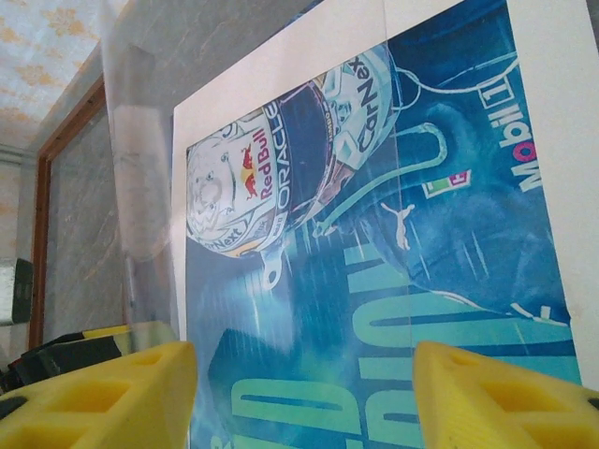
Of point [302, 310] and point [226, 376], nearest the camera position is point [302, 310].
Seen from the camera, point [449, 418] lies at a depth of 0.072 m.
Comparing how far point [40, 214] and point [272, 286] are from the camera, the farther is point [40, 214].
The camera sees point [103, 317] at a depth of 0.405 m.
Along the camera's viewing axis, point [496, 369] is 0.074 m out.
